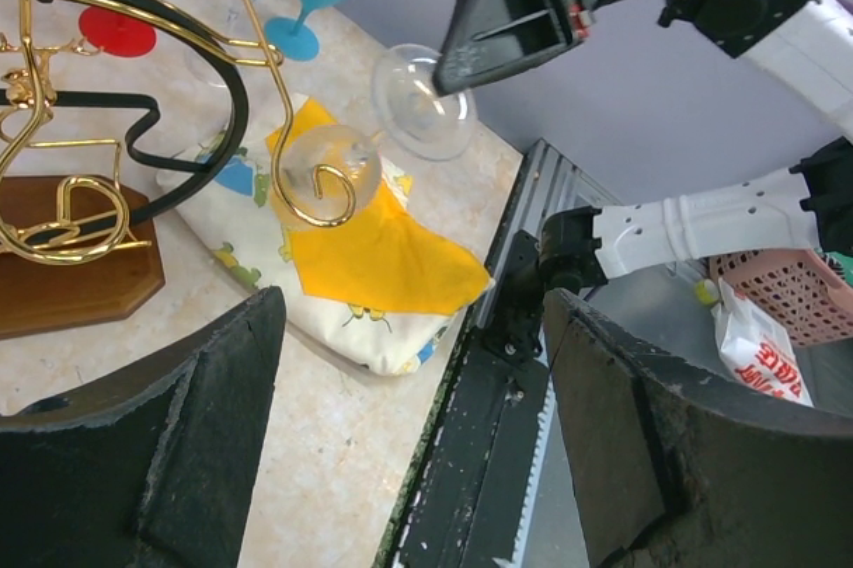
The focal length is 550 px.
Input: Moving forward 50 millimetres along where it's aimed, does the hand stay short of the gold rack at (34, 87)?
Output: Yes.
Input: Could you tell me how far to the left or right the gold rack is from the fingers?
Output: Left: 167 millimetres.
